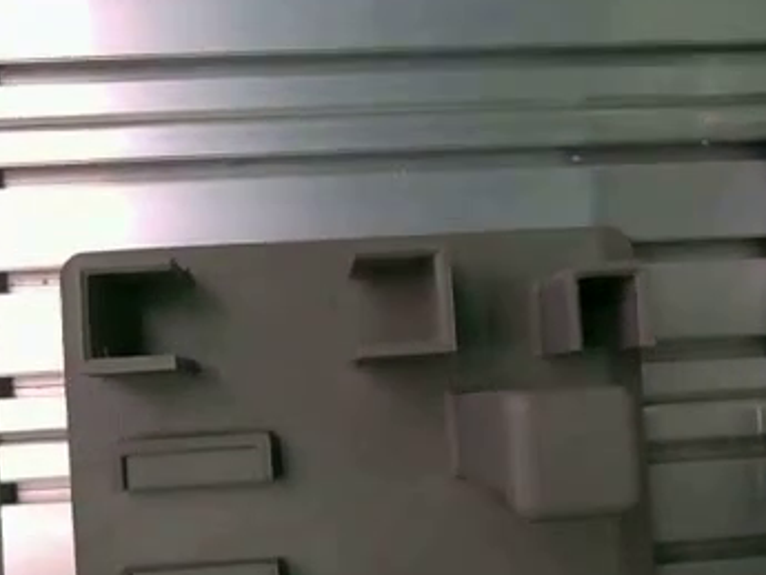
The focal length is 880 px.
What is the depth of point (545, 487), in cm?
19.5
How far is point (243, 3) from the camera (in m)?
0.338
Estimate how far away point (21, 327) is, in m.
0.330
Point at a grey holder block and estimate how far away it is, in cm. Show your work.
Pixel: (553, 449)
Edges: (541, 391), (547, 518)
Span in pixels = √((547 − 541)² + (518 − 391)²) = 127 px
True span ≈ 2.8 cm
Distance = focal length × true span ÷ span in pixels = 880 × 2.8 ÷ 127 = 19.4 cm
